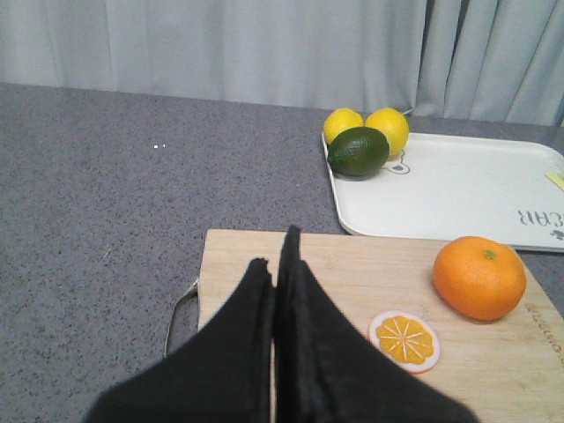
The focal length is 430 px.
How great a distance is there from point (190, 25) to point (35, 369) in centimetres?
52.7

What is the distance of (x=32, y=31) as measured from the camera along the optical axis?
26.27 inches

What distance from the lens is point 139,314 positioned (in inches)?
14.46

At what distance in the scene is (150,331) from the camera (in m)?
0.35

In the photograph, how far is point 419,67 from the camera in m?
0.72

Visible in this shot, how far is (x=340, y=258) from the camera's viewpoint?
426 mm

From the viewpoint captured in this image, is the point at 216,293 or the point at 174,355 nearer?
the point at 174,355

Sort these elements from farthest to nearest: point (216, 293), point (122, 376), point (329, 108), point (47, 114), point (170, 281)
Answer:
point (329, 108)
point (47, 114)
point (170, 281)
point (216, 293)
point (122, 376)

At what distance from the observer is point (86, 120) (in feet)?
2.11

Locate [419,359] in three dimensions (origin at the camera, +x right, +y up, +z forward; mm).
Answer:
(106, -130, 337)

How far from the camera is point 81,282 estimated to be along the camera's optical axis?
0.39 meters

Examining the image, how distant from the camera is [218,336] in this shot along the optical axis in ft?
0.25

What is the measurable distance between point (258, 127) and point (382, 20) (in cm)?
25.8

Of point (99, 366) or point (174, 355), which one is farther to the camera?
point (99, 366)

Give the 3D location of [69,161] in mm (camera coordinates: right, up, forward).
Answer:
(-269, 38, 548)

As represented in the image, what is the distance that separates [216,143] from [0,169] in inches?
10.47

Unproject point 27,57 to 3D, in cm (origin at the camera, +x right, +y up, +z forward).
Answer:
(-40.5, 21.3, 69.2)

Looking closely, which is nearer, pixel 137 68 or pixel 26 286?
pixel 26 286

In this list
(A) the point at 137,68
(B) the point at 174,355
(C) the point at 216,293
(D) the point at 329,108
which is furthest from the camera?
(D) the point at 329,108

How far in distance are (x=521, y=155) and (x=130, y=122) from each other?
0.60m

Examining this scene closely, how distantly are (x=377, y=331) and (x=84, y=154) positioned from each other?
42.8 centimetres

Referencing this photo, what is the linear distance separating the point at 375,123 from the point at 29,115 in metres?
0.50

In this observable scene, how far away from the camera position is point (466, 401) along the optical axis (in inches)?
12.45
